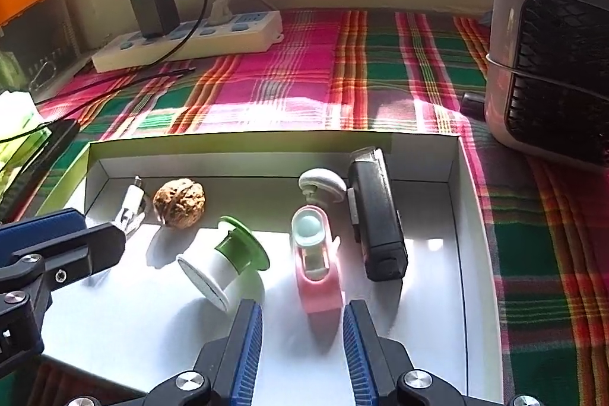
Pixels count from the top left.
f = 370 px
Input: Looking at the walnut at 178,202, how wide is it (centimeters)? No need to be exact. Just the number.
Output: 3
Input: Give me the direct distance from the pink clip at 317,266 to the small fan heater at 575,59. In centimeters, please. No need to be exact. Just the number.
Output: 18
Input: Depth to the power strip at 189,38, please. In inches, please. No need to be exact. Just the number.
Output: 15
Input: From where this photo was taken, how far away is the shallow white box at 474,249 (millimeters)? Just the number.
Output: 147
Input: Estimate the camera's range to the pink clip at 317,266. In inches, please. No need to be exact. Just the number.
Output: 6
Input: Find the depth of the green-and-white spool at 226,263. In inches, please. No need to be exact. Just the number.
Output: 6
